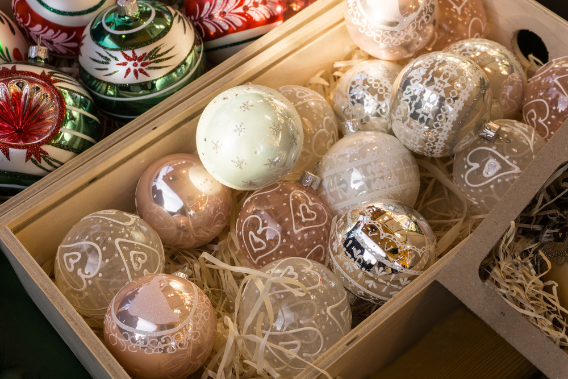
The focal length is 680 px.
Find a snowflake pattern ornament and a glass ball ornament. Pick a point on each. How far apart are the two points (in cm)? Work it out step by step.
Snowflake pattern ornament: at (380, 248), depth ≈ 49.8 cm
Glass ball ornament: at (105, 259), depth ≈ 51.3 cm
Offset in the image plane ≈ 20.6 cm
Depth offset = 51.3 - 49.8 = 1.5 cm
Distance = sqrt(offset in the image plane^2 + depth offset^2) = sqrt(20.6^2 + 1.5^2) = 20.7 cm
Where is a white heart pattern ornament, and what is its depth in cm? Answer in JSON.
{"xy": [283, 224], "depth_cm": 53.9}
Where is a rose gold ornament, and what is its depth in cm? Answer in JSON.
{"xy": [182, 200], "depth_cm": 55.4}
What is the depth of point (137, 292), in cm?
48.8
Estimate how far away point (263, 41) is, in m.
0.629
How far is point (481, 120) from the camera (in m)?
0.545
